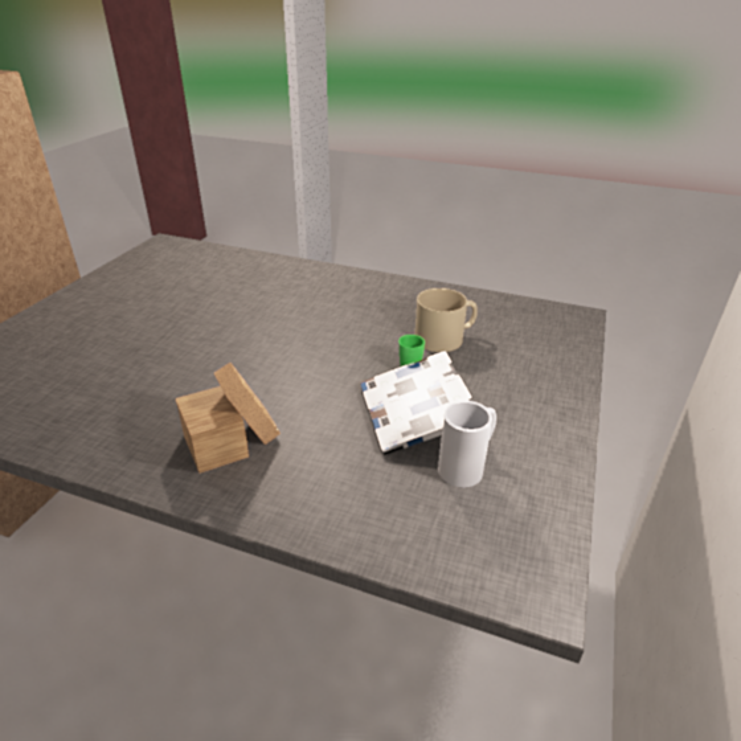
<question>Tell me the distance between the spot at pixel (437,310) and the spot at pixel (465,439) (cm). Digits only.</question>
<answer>45.2</answer>
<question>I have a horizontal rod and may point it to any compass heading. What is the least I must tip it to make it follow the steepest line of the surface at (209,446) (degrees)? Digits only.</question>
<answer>90</answer>
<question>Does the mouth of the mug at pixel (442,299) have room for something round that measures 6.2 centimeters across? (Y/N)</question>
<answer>Y.</answer>
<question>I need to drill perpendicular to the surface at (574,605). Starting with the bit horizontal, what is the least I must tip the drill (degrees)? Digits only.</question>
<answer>90</answer>
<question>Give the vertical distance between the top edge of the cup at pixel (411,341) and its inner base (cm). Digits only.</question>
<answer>6.1</answer>
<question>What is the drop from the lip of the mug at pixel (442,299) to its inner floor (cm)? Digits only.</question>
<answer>8.2</answer>
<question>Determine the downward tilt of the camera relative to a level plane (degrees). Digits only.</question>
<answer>35</answer>
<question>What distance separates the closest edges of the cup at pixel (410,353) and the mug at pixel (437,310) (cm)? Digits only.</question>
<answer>6.5</answer>
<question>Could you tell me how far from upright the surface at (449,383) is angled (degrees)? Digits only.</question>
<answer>73</answer>
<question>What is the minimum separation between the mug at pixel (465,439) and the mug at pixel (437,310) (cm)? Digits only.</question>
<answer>27.7</answer>
